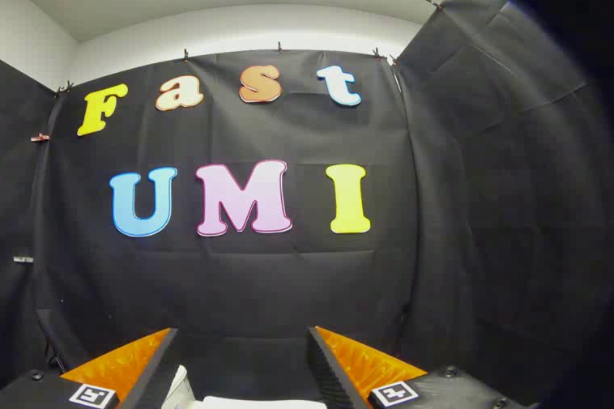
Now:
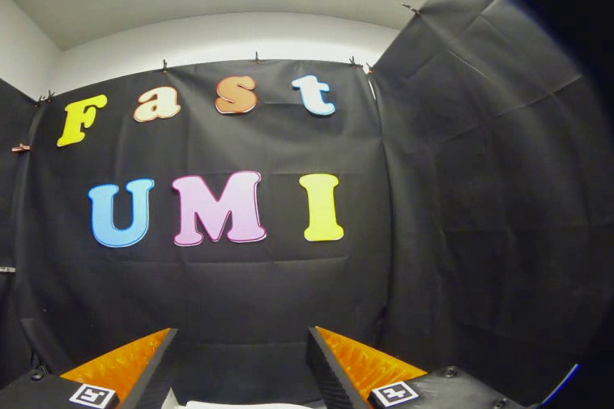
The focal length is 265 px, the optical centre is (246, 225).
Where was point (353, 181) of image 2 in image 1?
[380, 172]
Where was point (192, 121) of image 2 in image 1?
[215, 109]
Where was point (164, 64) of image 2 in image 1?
[185, 53]
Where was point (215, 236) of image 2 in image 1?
[239, 226]
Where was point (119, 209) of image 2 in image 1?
[141, 198]
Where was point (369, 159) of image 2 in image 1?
[396, 151]
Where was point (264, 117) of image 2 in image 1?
[289, 106]
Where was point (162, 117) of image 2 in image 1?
[185, 105]
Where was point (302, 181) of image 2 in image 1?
[329, 171]
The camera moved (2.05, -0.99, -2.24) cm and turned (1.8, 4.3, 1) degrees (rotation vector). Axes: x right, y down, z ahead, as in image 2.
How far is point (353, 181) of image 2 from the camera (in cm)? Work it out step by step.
Same point in image 1: (380, 172)
Lens distortion: too large to triangulate
Depth by eye ~ 104.4 cm
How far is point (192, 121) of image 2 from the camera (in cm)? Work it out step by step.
Same point in image 1: (215, 109)
Lens distortion: too large to triangulate
Depth by eye ~ 110.3 cm
